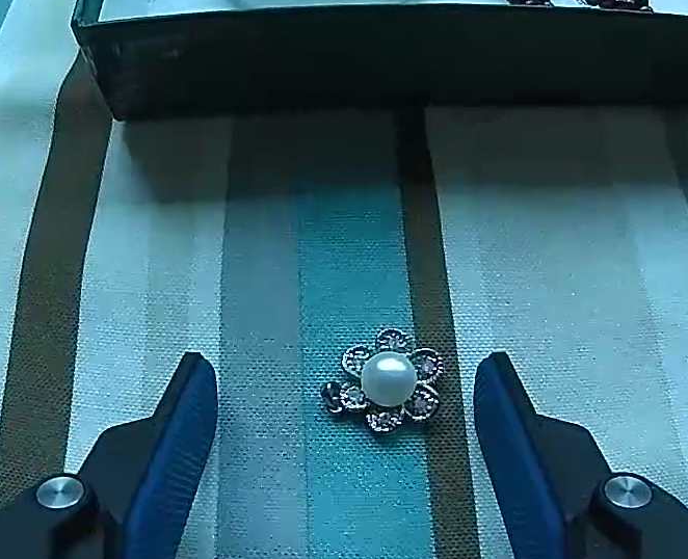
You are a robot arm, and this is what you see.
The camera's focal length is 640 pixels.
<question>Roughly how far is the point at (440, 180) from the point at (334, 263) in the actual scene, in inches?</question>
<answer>Estimated: 1.3 inches.</answer>
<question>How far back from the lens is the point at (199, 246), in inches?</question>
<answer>5.6 inches or so.</answer>
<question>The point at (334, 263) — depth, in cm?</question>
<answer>Its depth is about 14.2 centimeters.</answer>
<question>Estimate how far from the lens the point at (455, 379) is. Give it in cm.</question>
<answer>Around 13.1 centimeters.</answer>
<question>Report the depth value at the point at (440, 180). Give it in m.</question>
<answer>Estimated at 0.151 meters.</answer>
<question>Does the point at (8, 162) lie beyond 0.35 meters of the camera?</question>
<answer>No.</answer>
